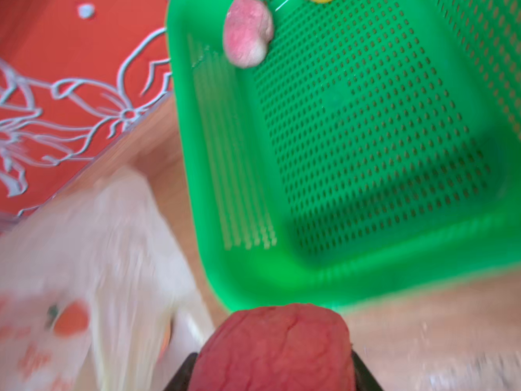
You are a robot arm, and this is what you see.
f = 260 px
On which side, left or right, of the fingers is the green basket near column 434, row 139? Right.
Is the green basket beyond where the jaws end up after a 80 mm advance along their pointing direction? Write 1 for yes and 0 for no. 1
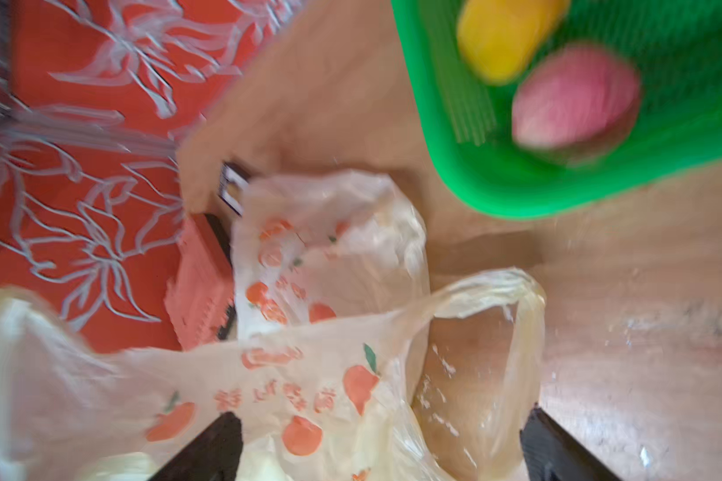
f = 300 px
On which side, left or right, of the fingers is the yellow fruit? Right.
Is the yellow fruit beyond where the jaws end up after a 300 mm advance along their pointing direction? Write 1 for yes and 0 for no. 0
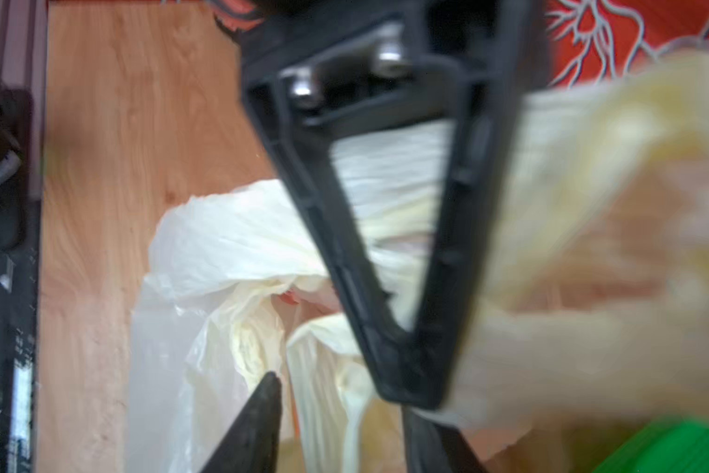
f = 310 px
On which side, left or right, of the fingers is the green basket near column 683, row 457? Right.
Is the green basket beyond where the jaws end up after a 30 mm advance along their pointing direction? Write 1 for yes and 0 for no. 1
